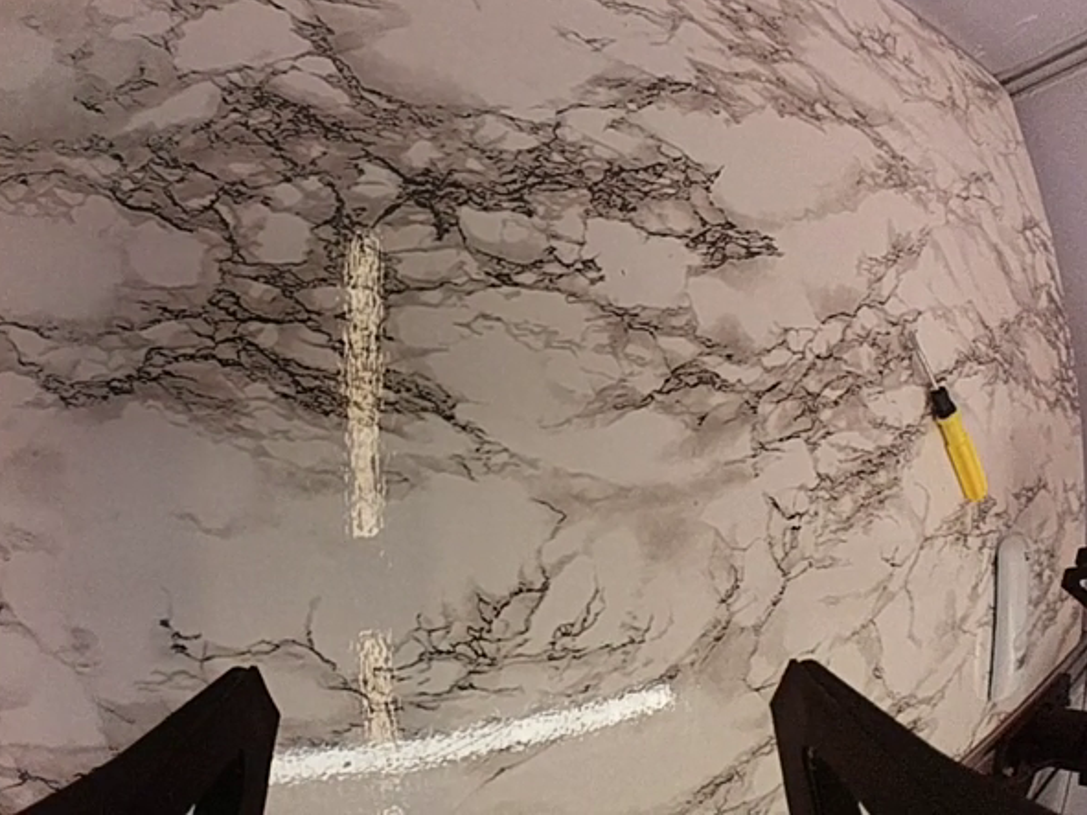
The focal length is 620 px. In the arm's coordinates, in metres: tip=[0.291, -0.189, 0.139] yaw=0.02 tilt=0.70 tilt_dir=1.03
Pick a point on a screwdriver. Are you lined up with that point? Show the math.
Screwdriver: at (961, 451)
Spot straight below the gripper: (375, 589)
Offset right in the image: about 0.387 m
Offset up in the image: about 0.045 m
Image right, in the arm's axes = (cos(yaw), sin(yaw)) = (cos(0.02), sin(0.02)) = (1.000, 0.020)
Image up, in the arm's axes = (-sin(yaw), cos(yaw)) = (-0.020, 1.000)
Move = offset right * image right + offset up * image up = 0.387 * (1.000, 0.020) + 0.045 * (-0.020, 1.000) = (0.386, 0.053) m
Target = tip + move = (0.291, -0.189) + (0.386, 0.053) = (0.677, -0.136) m
Distance to move = sqrt(0.386^2 + 0.053^2) = 0.390 m
Lined up (within 0.02 m)? 0.390 >= 0.02, so no
